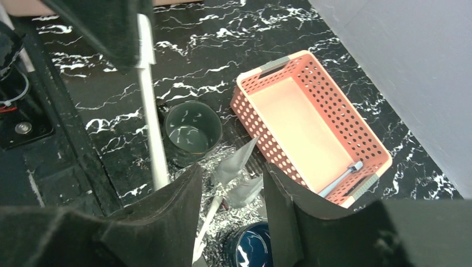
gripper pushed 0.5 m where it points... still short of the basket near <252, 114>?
No

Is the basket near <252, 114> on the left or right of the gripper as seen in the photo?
right

